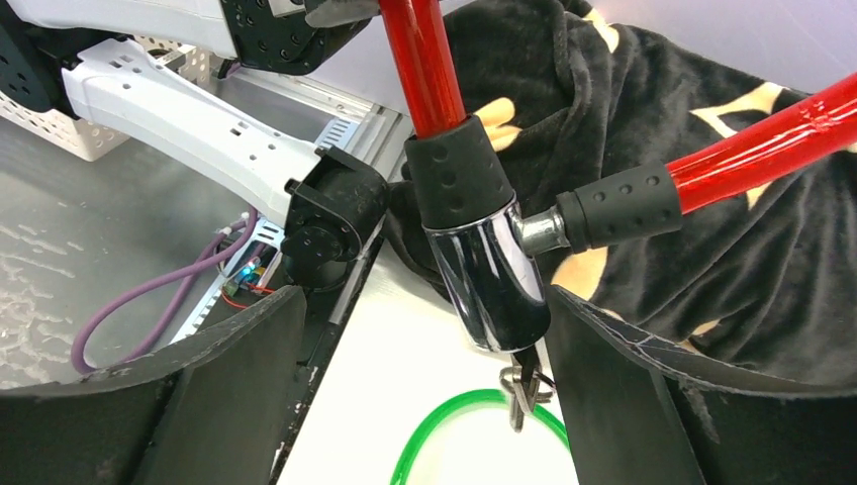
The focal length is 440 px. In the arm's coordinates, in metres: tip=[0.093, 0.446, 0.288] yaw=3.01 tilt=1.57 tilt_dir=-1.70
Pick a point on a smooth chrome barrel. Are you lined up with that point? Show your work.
Smooth chrome barrel: pixel (490, 278)
Going straight down, the gripper lands at: (421, 293)
Gap right in the picture ≈ 0.005 m
Gap up in the picture ≈ -0.022 m (measured in the arm's xy plane; from this camera angle, the point appears above the landing spot)
Picture right, in the arm's axes = (cos(yaw), sin(yaw)) = (cos(3.01), sin(3.01)) = (-0.991, 0.131)
Picture up, in the arm's axes = (-sin(yaw), cos(yaw)) = (-0.131, -0.991)
Move = gap right × picture right + gap up × picture up = 0.005 × (-0.991, 0.131) + (-0.022) × (-0.131, -0.991) = (-0.002, 0.022) m
New position = tip + move = (0.093, 0.446) + (-0.002, 0.022) = (0.091, 0.468) m
Length of the move = √((-0.002)² + 0.022²) = 0.022 m
Lined up (within 0.02 m)? 0.022 ≥ 0.02, so no
